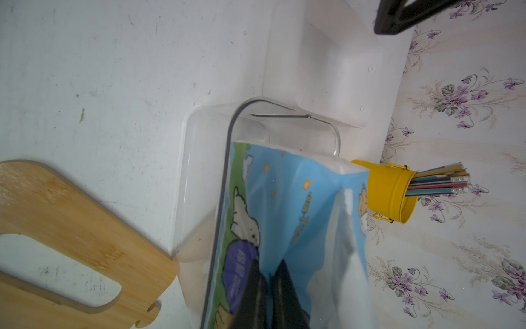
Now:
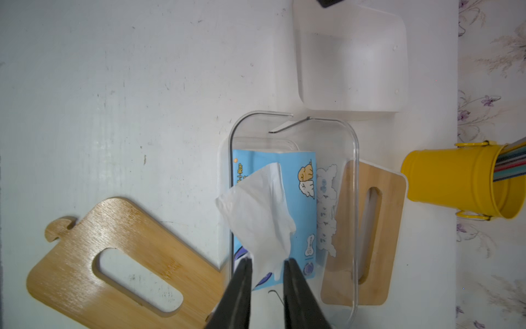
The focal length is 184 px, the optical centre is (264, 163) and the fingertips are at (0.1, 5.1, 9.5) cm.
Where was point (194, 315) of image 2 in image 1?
[134, 306]
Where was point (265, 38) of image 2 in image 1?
[265, 10]
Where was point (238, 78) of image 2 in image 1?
[227, 43]
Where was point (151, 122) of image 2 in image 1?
[100, 64]
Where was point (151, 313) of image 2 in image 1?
[73, 312]
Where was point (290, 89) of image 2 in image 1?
[287, 79]
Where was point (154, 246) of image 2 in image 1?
[87, 231]
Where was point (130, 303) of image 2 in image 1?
[42, 303]
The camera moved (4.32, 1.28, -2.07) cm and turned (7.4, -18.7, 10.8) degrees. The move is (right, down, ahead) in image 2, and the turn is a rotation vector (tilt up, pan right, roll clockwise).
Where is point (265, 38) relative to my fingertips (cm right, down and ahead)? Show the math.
In image 1: (265, 10)
Lens distortion: small
With the camera's turn undone = (265, 10) rotated by (-7.4, 18.7, -10.8) degrees = (298, 40)
Parallax in x = 298 - 265 = 33 px
Pixels from centre = 298 - 264 = 34 px
Depth = (focal length * move right - pixels from centre * move ahead) / parallax = (184 * 4.32 - 34 * (-2.07)) / 33 = (794.88 - (-70.38)) / 33 = 865.26 / 33 = 26.2 cm
Right of the camera ≈ 0.2 cm
Down from the camera ≈ -16.6 cm
From the fingertips = (right, down, depth) - fingertips = (0.2, -16.6, 26.2) - (0.1, 5.1, 9.5) = (0.1, -21.7, 16.7) cm
Between the fingers? no
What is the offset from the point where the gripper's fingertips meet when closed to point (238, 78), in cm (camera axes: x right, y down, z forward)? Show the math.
In image 1: (227, 43)
Lens distortion: small
With the camera's turn undone = (227, 43) rotated by (-7.4, 18.7, -10.8) degrees = (270, 80)
Parallax in x = 270 - 238 = 32 px
Pixels from centre = 270 - 264 = 6 px
Depth = (focal length * move right - pixels from centre * move ahead) / parallax = (184 * 4.32 - 6 * (-2.07)) / 32 = (794.88 - (-12.42)) / 32 = 807.3 / 32 = 25.2 cm
Right of the camera ≈ -3.5 cm
Down from the camera ≈ -10.8 cm
From the fingertips = (right, down, depth) - fingertips = (-3.5, -10.8, 25.2) - (0.1, 5.1, 9.5) = (-3.6, -15.9, 15.7) cm
Between the fingers? no
